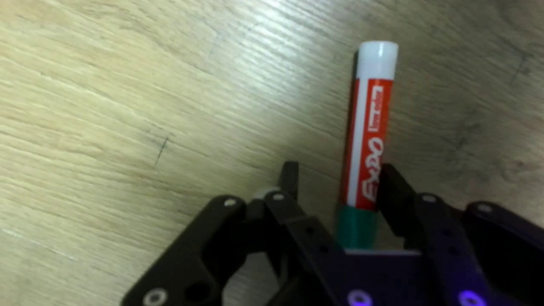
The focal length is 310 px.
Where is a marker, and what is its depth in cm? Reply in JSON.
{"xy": [376, 58], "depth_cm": 14.9}
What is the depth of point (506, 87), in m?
0.167
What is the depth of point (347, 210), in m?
0.161
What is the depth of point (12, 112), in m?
0.161
